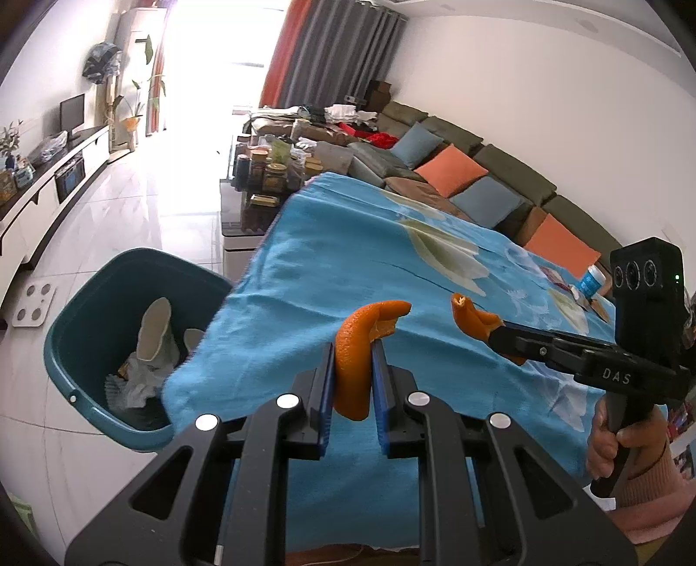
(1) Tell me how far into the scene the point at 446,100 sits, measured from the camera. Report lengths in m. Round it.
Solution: 2.1
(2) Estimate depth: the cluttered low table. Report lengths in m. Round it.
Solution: 1.0
